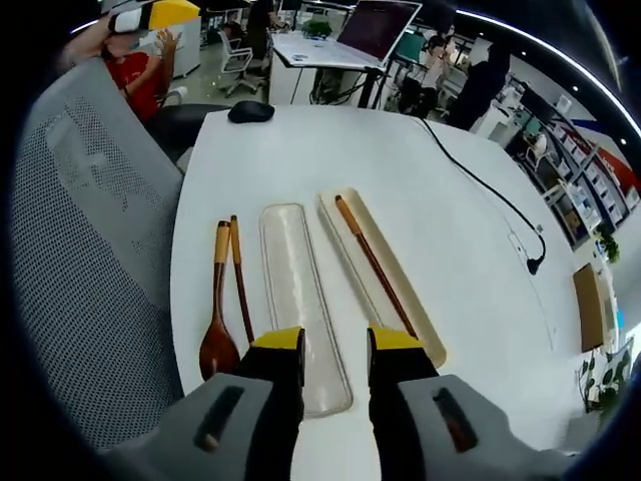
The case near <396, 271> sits 8.8 inches from the camera.
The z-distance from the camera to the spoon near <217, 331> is 6.3 inches.
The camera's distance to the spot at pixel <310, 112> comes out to 17.0 inches.
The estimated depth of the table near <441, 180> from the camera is 14.9 inches.
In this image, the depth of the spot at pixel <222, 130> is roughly 13.6 inches.
